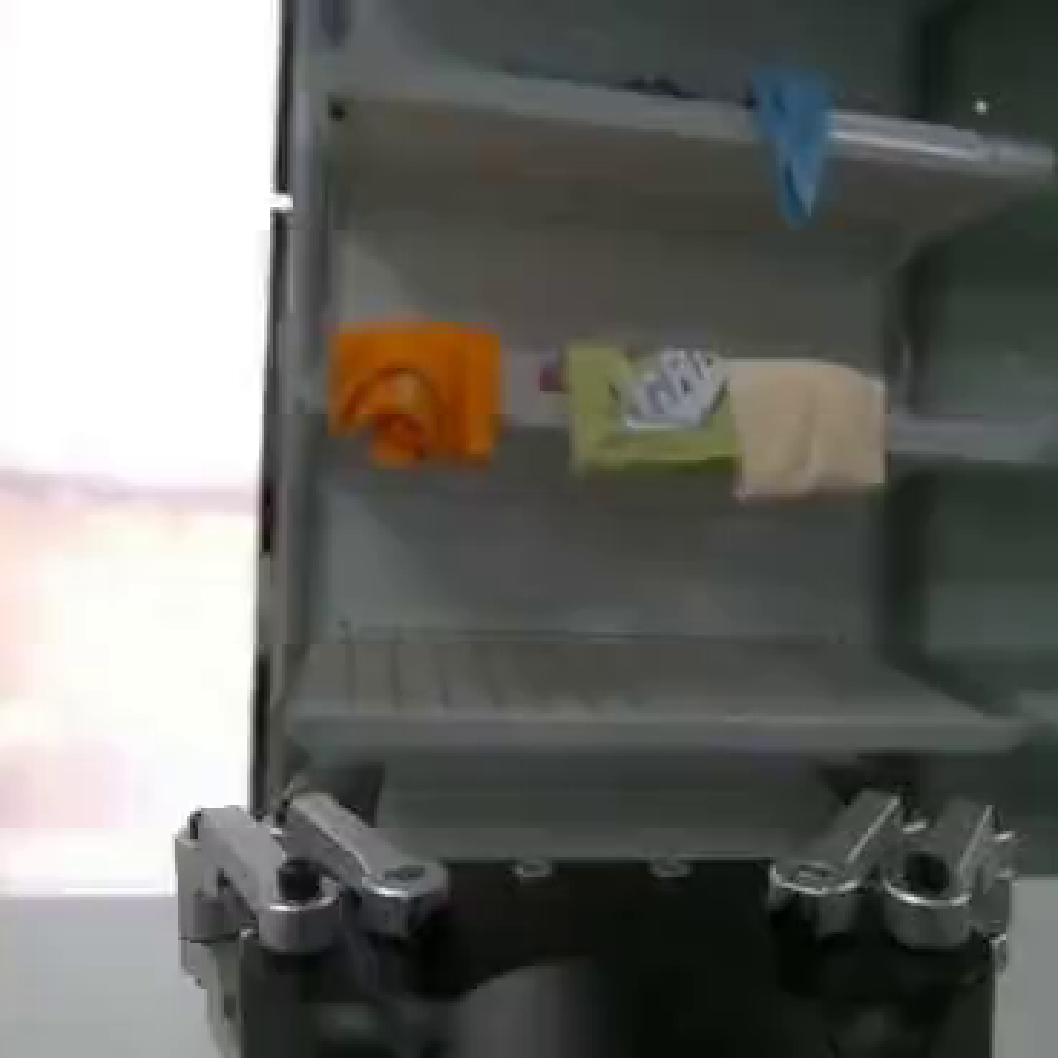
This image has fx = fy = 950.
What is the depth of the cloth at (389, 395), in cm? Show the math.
Real size ~ 18.1 cm
Endpoints: (329, 395), (498, 395)
Size in pixels = 498 - 329 = 169 px
Distance from the camera = focal length * real size / size in pixels = 950 * 18.1 / 169 = 101.7 cm
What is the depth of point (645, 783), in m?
1.47
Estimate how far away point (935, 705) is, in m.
1.24
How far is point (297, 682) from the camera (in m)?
1.14
